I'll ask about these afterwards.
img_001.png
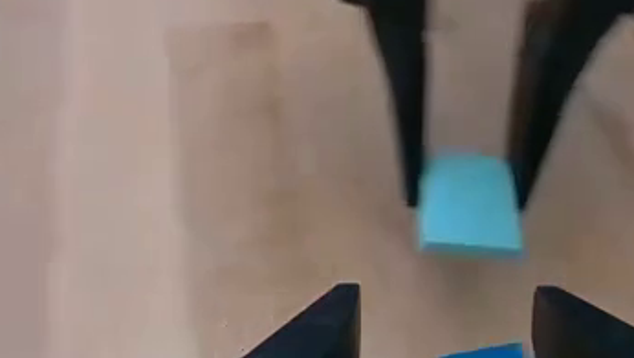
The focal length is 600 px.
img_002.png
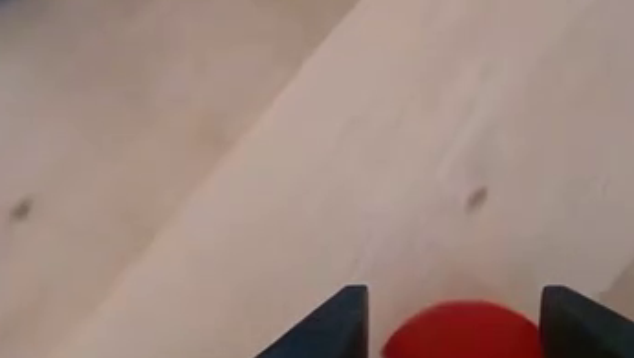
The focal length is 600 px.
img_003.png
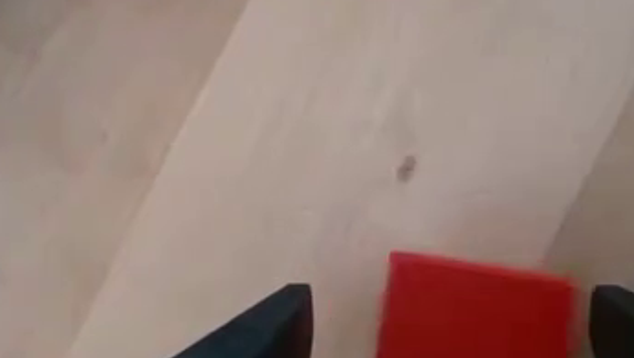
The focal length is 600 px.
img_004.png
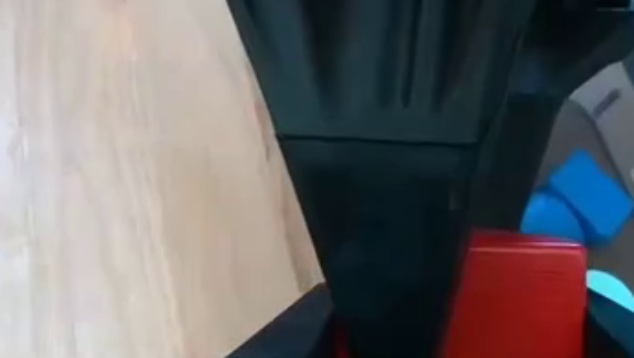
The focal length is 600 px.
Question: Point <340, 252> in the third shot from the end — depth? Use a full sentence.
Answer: Judging by eye, point <340, 252> in the third shot from the end is 14.6 centimeters from the camera.

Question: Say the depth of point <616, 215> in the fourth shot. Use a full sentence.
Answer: From the lens, point <616, 215> in the fourth shot is about 25.5 centimeters away.

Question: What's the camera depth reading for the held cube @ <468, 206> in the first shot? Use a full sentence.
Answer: The distance from the camera to the held cube @ <468, 206> in the first shot is 17.5 centimeters.

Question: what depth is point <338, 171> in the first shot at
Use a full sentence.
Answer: The range from the camera to point <338, 171> in the first shot is 25.1 centimeters.

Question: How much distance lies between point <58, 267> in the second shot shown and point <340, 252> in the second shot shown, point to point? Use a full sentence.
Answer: Point <340, 252> in the second shot shown lies at a distance from point <58, 267> in the second shot shown of about 7.3 centimeters.

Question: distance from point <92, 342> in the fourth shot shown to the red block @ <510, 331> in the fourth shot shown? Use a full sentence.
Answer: The distance of point <92, 342> in the fourth shot shown from the red block @ <510, 331> in the fourth shot shown is about 17.3 centimeters.

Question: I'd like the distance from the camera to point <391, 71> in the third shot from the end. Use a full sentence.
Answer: In camera coordinates, point <391, 71> in the third shot from the end has a depth of 15.3 centimeters.

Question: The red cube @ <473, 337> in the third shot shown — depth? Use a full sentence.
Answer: Looking through the camera, the red cube @ <473, 337> in the third shot shown is about 10.8 centimeters away.

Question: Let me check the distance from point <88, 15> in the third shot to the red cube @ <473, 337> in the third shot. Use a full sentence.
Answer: Measured in 3D, the distance from point <88, 15> in the third shot to the red cube @ <473, 337> in the third shot is 13.0 centimeters.

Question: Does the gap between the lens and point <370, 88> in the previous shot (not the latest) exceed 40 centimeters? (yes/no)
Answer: No

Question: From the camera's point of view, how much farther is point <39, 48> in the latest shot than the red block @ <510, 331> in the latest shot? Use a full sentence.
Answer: Relative to the red block @ <510, 331> in the latest shot, point <39, 48> in the latest shot is further back by 18.7 centimeters.

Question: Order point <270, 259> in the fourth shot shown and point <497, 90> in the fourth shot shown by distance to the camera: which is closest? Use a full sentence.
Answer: Between point <270, 259> in the fourth shot shown and point <497, 90> in the fourth shot shown, the one more in the foreground is point <497, 90> in the fourth shot shown.

